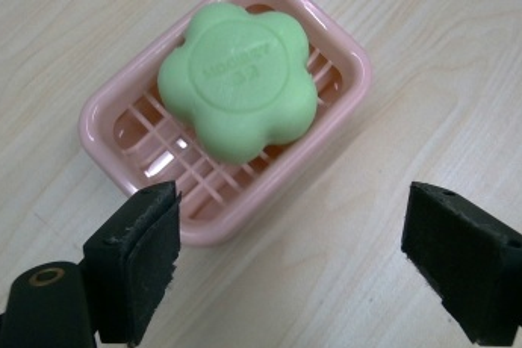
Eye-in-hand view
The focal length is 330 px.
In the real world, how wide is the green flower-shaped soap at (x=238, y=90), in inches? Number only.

2.5

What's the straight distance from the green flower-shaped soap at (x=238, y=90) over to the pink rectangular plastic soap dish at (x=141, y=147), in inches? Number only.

2.4

